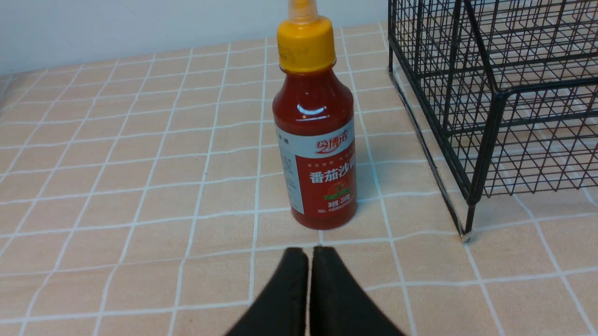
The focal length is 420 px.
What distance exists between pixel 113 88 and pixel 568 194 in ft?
1.554

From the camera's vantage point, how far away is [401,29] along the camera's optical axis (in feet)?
1.417

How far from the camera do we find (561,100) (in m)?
0.390

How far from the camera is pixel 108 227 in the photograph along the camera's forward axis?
334mm

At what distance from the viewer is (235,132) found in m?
0.415

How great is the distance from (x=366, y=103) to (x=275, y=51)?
0.552 feet

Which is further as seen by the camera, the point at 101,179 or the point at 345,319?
the point at 101,179

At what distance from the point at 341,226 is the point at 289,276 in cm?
21.9

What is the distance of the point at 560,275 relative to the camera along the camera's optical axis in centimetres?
26.4

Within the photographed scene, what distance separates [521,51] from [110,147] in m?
0.451

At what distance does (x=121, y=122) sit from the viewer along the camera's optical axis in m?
0.447

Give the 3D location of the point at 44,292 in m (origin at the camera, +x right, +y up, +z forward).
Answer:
(-0.177, -0.082, 0.291)

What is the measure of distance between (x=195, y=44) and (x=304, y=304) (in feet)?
1.746

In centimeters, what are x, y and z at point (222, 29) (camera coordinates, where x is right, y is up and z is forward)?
(-10.2, 18.7, 54.9)

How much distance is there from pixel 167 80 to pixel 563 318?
17.75 inches

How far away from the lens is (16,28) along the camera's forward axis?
1.725 feet

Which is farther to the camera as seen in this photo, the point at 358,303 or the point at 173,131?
the point at 173,131

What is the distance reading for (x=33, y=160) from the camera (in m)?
0.411

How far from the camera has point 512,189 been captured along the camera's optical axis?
318 millimetres

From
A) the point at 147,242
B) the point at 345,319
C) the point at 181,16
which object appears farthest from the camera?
the point at 181,16

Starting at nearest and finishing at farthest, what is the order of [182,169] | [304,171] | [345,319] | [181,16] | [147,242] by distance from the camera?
[345,319] → [304,171] → [147,242] → [182,169] → [181,16]

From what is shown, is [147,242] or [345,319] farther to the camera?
[147,242]

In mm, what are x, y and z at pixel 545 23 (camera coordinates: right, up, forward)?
(290, 178, 502)
